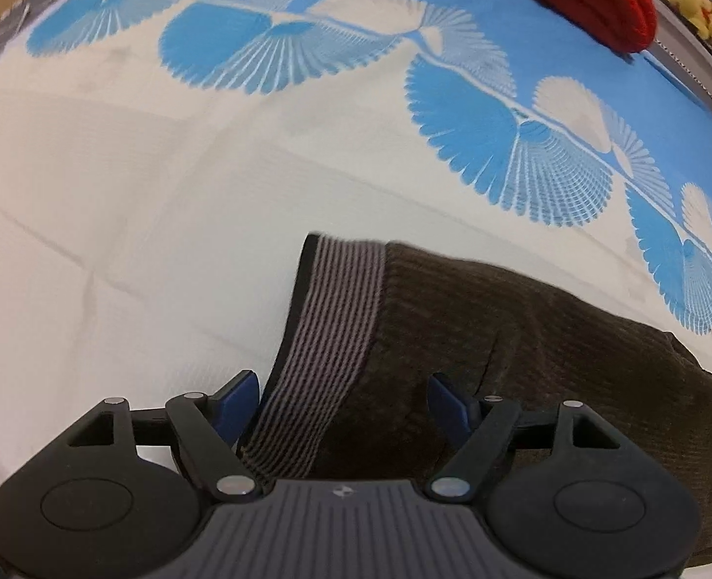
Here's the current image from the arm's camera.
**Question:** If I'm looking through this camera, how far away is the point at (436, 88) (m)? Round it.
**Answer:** 0.33 m.

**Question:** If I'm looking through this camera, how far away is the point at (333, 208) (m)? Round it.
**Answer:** 0.26 m.

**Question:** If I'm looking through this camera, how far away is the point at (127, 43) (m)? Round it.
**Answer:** 0.29 m.

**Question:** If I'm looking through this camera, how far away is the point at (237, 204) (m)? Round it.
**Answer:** 0.25 m.

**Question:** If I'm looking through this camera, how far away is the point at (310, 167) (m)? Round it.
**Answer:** 0.27 m.

